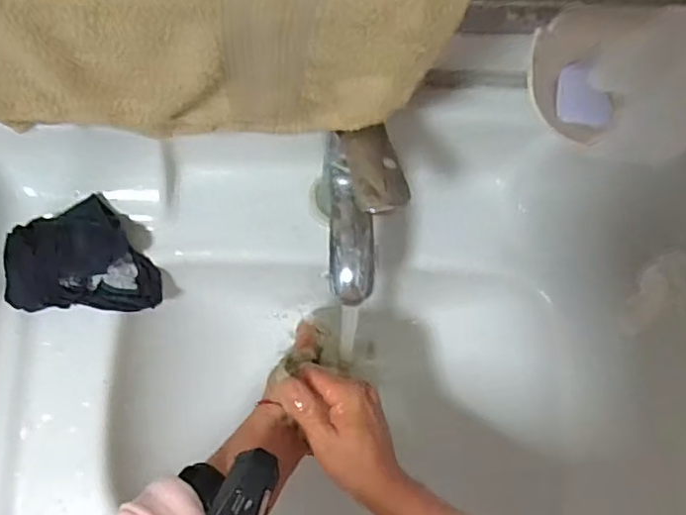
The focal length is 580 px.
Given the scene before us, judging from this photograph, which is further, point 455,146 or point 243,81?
point 455,146

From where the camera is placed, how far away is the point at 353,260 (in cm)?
46.2

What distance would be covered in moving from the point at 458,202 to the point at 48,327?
1.380ft

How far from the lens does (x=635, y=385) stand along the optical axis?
1.817ft

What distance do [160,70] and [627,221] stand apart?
1.426 ft

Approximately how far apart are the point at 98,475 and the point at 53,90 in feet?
1.16

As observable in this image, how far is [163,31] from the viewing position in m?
0.30

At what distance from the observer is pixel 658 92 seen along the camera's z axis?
0.39 meters

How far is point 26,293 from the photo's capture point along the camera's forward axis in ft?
1.60

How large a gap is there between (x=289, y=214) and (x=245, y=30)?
0.30 metres

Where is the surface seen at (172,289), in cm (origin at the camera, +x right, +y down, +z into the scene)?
(-18.3, 3.4, 60.0)

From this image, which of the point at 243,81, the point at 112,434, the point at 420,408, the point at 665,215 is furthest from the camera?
the point at 420,408

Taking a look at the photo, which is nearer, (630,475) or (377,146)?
(377,146)

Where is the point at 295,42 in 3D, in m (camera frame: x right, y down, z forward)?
(-0.027, -0.108, 0.311)

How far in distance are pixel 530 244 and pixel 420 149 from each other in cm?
13.9

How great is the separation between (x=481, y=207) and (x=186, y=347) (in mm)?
336

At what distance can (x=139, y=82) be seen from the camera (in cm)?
33.3

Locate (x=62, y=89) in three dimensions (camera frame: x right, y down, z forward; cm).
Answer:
(-16.4, -9.7, 33.1)

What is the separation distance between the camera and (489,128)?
0.58m

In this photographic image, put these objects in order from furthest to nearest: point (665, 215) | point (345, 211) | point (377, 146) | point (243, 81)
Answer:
point (665, 215)
point (345, 211)
point (377, 146)
point (243, 81)

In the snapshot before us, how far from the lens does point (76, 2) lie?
0.28 m

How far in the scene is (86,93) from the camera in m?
0.34

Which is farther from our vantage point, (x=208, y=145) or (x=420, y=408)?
(x=420, y=408)
